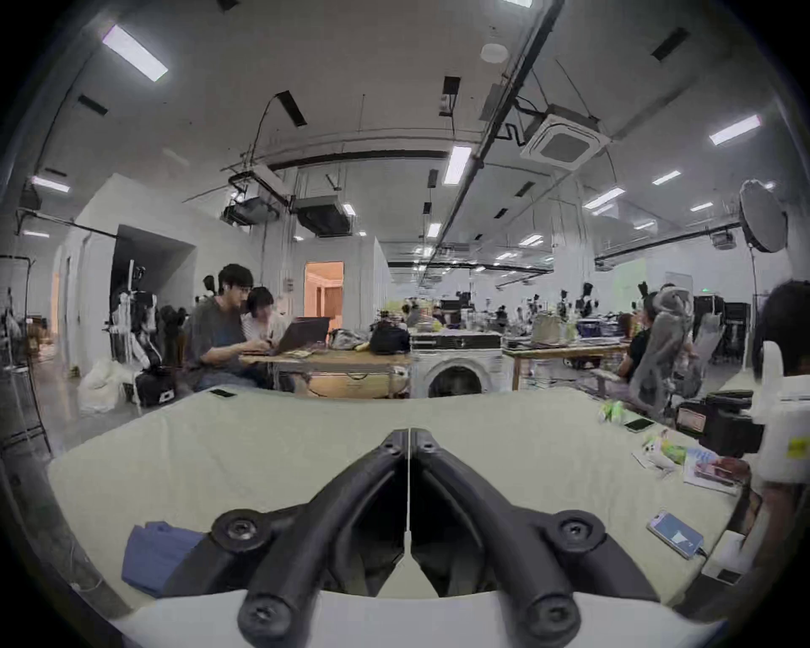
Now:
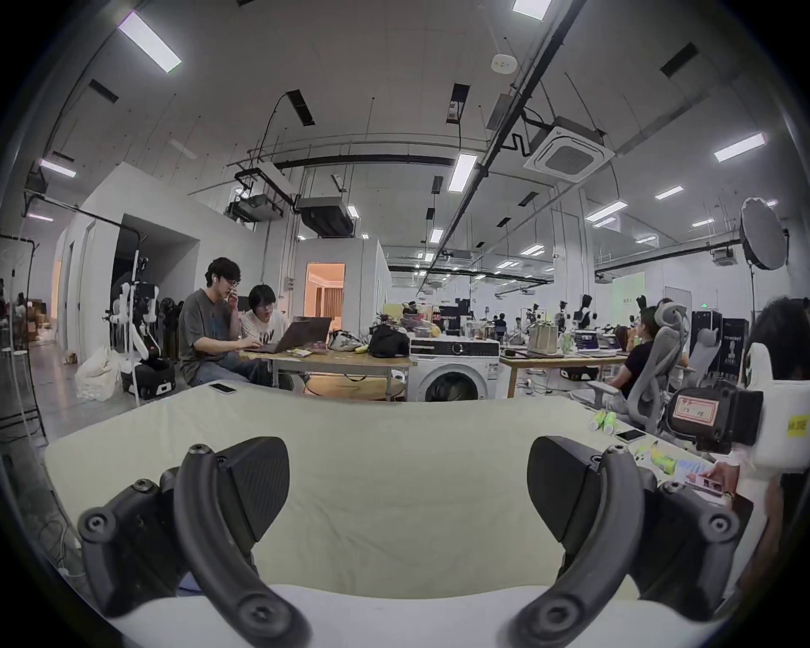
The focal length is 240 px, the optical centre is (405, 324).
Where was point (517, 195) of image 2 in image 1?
[513, 185]
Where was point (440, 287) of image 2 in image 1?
[440, 281]
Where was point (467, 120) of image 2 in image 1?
[459, 112]
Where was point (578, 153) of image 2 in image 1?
[573, 141]
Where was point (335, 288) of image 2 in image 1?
[335, 287]
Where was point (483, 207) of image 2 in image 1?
[480, 199]
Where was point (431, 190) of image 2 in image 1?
[427, 184]
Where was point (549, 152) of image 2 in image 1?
[544, 141]
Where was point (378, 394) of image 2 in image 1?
[381, 391]
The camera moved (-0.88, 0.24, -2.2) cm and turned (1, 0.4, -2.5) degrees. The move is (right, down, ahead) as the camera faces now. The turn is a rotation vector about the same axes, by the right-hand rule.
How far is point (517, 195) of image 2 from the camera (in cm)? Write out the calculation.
Match in image 1: (513, 185)
Lens distortion: too large to triangulate
Depth by eye ≈ 646.3 cm
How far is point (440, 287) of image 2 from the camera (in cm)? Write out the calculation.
Match in image 1: (440, 281)
Lens distortion: small
Without the rotation = (440, 281) rotated by (-1, -0.4, 2.5) degrees = (440, 287)
Shift in x = 440 − 440 = 0 px, too small to triangulate
Depth by eye ≈ 825.2 cm
